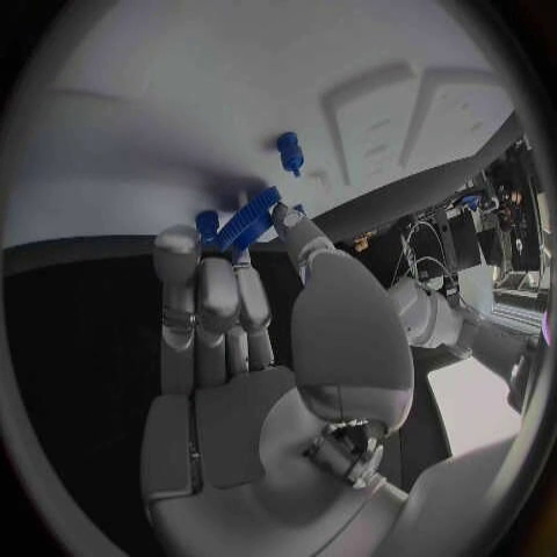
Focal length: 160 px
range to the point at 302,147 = 9 centimeters.
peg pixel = 289,150
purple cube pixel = Not visible.
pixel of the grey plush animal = Not in this picture.
